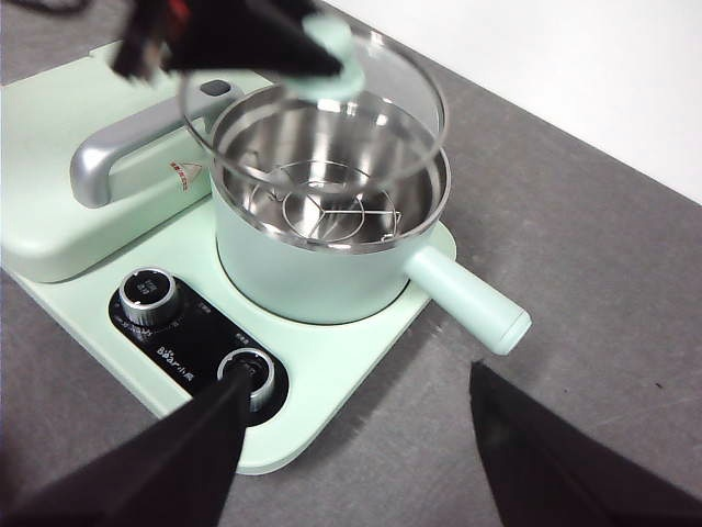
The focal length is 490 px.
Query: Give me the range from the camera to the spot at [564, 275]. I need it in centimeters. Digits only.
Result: 48.7
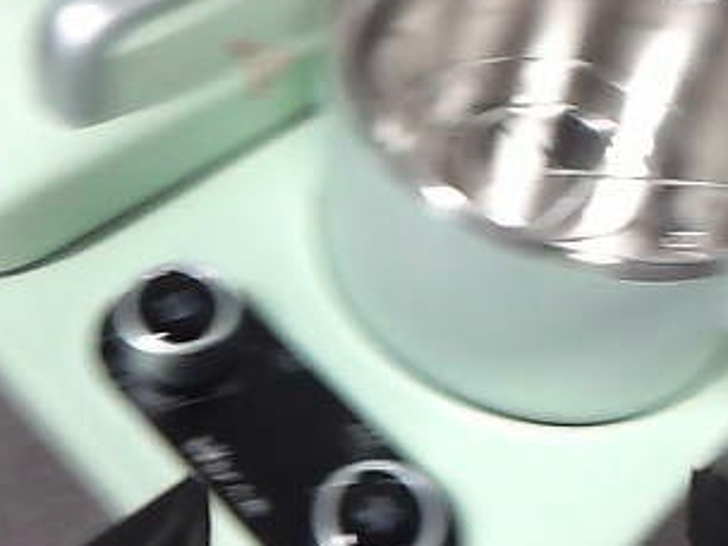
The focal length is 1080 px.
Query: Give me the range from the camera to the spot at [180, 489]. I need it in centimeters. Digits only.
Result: 12.1
